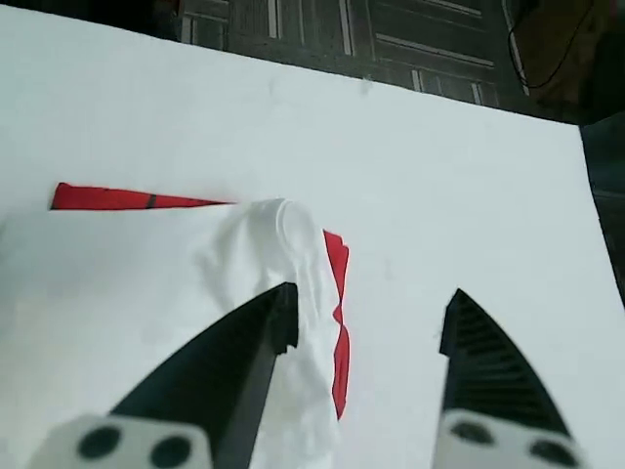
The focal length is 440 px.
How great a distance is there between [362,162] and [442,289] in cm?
10.8

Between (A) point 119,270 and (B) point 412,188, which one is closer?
(A) point 119,270

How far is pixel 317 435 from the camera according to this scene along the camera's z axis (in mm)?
193

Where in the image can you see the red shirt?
(341, 376)

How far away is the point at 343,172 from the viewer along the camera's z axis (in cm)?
31.6

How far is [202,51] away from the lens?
0.306m

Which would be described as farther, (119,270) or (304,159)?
(304,159)

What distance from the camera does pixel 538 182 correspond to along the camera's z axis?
38.0 centimetres

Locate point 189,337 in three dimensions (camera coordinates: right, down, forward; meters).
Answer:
(-0.064, 0.050, 0.213)

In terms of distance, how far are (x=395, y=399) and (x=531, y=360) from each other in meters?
0.114

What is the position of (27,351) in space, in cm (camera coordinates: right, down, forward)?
(-12.1, 4.8, 18.0)

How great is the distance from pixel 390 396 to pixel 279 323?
18.4cm

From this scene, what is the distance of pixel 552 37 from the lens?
141.3 centimetres

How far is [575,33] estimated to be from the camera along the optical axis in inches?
52.47

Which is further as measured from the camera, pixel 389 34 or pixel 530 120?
pixel 389 34

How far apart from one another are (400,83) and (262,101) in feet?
3.699

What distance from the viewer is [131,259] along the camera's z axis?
21.7cm

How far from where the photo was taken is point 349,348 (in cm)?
26.4

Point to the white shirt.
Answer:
(284,245)
